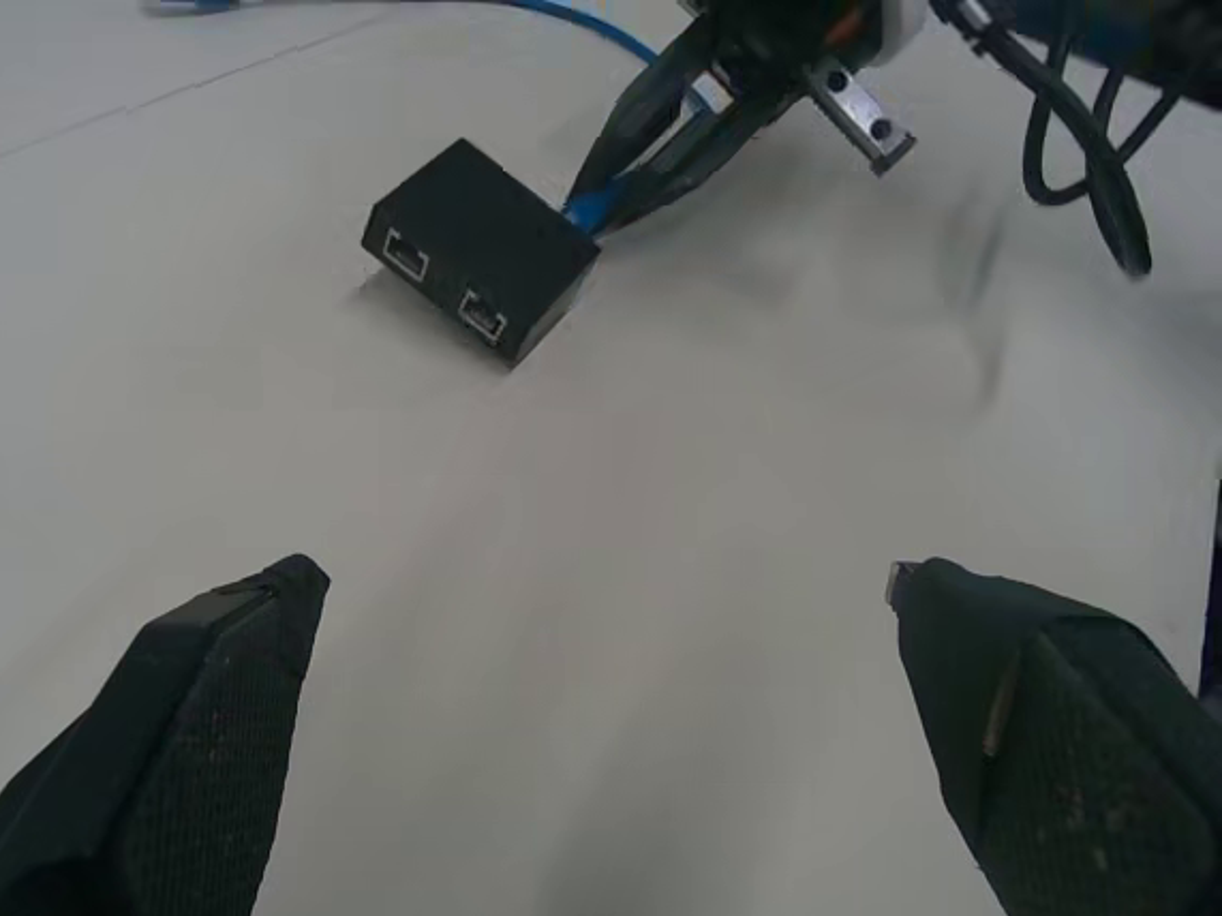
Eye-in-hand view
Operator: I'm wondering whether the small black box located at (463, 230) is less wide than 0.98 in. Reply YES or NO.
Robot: NO
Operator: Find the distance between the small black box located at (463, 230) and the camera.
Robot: 24.0 cm
